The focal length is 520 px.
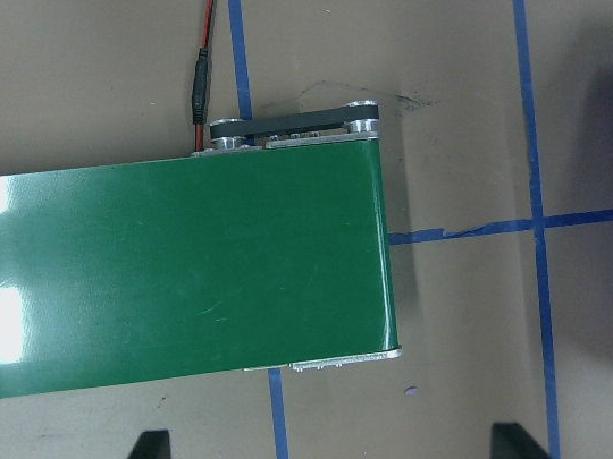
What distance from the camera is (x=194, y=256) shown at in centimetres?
35.5

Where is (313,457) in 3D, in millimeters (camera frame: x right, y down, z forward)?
(6, 191, 436)

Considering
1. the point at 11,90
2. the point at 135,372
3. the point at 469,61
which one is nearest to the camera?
the point at 135,372

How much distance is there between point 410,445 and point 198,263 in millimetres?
245

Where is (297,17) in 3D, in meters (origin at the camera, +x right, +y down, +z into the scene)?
(-0.007, -0.171, 0.425)

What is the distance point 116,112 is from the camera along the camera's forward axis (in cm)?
41.3

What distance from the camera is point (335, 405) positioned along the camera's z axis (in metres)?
0.436

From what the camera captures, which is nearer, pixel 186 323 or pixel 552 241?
pixel 186 323

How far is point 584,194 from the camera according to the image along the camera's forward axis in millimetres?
454

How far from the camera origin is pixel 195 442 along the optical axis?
425 mm

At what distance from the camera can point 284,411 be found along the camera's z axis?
432 millimetres

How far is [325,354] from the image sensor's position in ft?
1.192

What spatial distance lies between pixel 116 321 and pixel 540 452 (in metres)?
0.290

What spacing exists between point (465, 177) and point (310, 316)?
185 mm

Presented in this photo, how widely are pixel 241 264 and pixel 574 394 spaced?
31.9 centimetres

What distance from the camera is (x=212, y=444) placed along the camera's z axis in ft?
1.401

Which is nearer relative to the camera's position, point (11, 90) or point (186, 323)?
point (186, 323)

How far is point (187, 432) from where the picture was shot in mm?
425

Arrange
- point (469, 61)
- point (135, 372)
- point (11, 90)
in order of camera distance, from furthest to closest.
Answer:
point (469, 61) > point (11, 90) > point (135, 372)

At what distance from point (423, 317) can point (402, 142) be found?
0.148m

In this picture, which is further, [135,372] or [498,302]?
[498,302]

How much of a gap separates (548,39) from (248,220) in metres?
0.301

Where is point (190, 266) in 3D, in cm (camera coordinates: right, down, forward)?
(-7.9, 2.6, 35.5)
